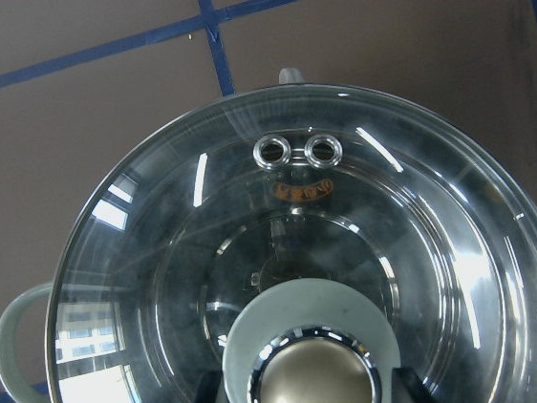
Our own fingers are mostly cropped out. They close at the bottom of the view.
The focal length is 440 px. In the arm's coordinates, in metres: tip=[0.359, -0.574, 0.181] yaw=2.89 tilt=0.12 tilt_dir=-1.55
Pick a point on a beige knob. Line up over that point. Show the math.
Beige knob: pixel (316, 392)
Going straight down, the gripper lands at: (307, 392)
Error right in the image ≈ 0.002 m
Error up in the image ≈ 0.007 m
Image right, in the arm's axes = (cos(yaw), sin(yaw)) = (cos(2.89), sin(2.89)) = (-0.969, 0.249)
Image up, in the arm's axes = (-sin(yaw), cos(yaw)) = (-0.249, -0.969)
Move = error right · image right + error up · image up = 0.002 · (-0.969, 0.249) + 0.007 · (-0.249, -0.969) = (-0.004, -0.006) m
New position = tip + move = (0.359, -0.574) + (-0.004, -0.006) = (0.355, -0.580) m
Distance to move = √((-0.004)² + (-0.006)²) = 0.007 m
Lined up before the move (within 0.02 m)? 0.007 < 0.02, so yes
